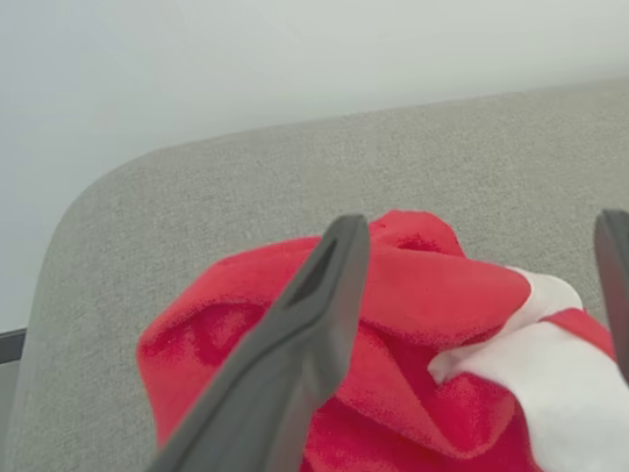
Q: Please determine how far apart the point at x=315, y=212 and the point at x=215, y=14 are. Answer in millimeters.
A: 252
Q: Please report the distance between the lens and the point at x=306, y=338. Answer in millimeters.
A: 83
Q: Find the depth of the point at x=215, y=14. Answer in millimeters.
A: 465
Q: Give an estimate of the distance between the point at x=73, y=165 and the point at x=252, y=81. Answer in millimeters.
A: 182
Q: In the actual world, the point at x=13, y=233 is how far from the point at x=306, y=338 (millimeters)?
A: 616
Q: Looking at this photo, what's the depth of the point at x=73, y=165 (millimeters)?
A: 572
